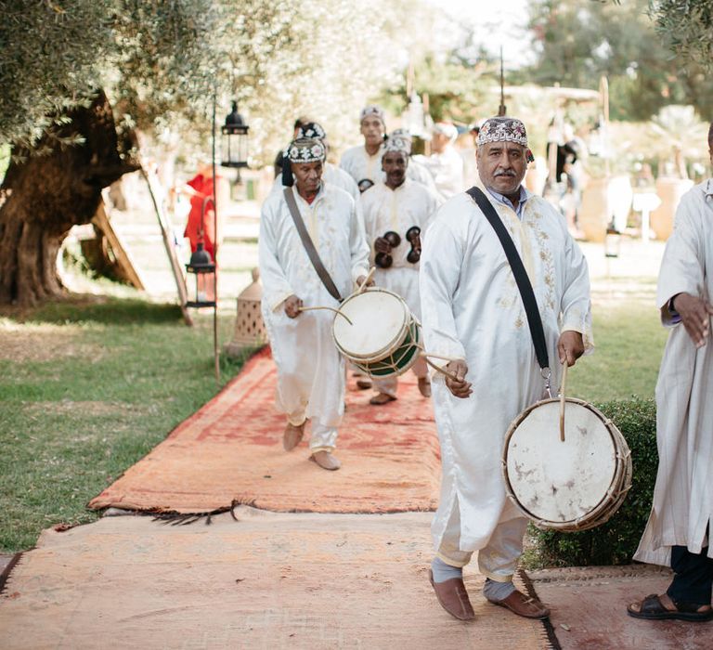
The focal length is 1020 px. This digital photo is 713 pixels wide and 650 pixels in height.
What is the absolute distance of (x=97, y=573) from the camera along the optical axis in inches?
179

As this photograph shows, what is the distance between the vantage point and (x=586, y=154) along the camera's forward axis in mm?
24297

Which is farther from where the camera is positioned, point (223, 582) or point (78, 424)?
point (78, 424)

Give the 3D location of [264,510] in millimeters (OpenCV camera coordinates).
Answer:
(-501, 1004, 5543)

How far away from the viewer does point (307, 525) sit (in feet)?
17.3

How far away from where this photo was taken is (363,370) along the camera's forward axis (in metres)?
5.45

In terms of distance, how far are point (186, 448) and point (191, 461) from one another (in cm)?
30

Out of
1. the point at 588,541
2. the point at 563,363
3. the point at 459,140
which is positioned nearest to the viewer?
the point at 563,363

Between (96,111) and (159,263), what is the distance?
7.45 metres

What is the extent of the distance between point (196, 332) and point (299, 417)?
5.19 meters

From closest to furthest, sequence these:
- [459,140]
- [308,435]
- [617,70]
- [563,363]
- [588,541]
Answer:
[563,363] < [588,541] < [308,435] < [459,140] < [617,70]

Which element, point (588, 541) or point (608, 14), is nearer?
point (588, 541)

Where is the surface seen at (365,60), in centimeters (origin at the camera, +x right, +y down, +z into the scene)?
(16, -484, 1872)

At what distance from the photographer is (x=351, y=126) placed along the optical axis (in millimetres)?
20734

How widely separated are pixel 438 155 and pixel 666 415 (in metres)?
7.73

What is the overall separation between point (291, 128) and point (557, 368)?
524 inches

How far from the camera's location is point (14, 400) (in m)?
8.27

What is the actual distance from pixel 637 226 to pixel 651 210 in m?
0.97

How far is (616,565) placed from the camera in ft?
15.1

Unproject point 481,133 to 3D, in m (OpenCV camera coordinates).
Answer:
(0.50, -0.76, 4.08)

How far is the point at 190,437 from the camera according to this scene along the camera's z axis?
283 inches

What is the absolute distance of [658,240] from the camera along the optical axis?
78.1 ft

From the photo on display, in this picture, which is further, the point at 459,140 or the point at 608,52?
the point at 608,52
